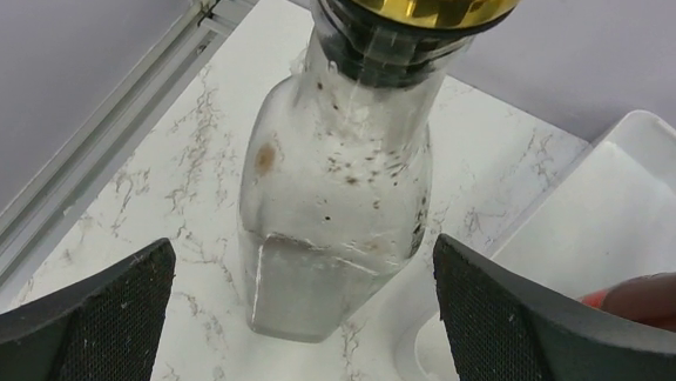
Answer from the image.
To line up with the white tray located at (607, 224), the gripper must shift right.
The forward distance from the fingertips along the approach axis to the white tray is 11.8 cm.
